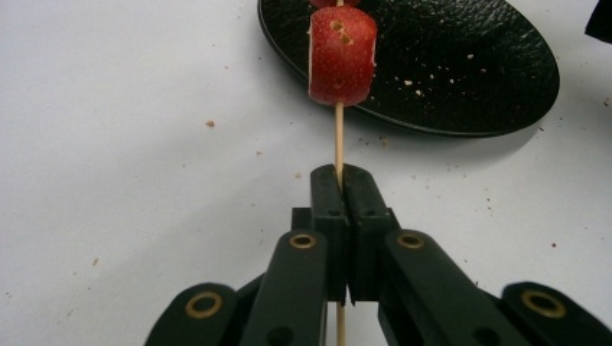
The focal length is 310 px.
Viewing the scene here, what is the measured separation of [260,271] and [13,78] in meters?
0.172

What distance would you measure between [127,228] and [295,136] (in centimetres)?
9.2

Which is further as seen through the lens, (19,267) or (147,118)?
(147,118)

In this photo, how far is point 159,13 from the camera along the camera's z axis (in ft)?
0.715

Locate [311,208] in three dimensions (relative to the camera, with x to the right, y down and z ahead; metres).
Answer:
(0.001, 0.009, 0.085)

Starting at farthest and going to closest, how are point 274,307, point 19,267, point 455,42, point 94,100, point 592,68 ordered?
point 592,68 → point 455,42 → point 94,100 → point 19,267 → point 274,307

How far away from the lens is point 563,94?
235mm

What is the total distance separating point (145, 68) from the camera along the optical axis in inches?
7.36

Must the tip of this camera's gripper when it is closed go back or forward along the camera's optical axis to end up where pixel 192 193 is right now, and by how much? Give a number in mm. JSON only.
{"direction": "forward", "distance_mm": 33}

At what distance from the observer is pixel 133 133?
0.160m

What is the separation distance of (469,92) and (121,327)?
0.220 m

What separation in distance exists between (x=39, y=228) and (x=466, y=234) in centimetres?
19.2

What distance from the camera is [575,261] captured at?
155 millimetres

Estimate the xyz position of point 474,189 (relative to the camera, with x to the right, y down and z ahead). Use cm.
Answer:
(9.2, 0.9, 17.2)

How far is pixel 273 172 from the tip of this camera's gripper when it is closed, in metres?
0.053

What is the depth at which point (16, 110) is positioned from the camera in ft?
0.519

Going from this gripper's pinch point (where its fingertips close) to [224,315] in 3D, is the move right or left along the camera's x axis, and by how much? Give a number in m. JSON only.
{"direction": "left", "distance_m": 0.024}

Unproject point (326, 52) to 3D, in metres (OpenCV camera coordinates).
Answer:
(0.006, -0.036, 0.092)

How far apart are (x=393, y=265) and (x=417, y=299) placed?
0.036 feet

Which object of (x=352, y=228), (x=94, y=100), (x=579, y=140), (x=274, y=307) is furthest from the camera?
(x=579, y=140)

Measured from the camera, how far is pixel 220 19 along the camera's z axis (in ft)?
0.736

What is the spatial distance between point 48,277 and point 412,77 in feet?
0.701

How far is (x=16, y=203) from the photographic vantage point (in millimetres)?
132

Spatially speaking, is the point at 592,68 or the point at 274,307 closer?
the point at 274,307

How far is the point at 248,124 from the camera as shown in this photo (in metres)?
0.174

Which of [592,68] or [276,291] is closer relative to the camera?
[276,291]

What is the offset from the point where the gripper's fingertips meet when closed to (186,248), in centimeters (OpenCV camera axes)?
(-6.0, 2.5, 1.9)
